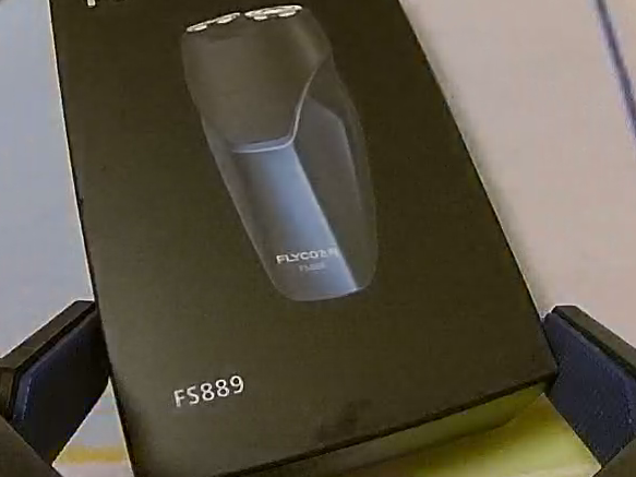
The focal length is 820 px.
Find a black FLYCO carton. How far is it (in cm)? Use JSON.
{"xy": [313, 295], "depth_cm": 12.9}
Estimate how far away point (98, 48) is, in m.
0.154
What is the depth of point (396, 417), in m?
0.119
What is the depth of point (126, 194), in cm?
13.8
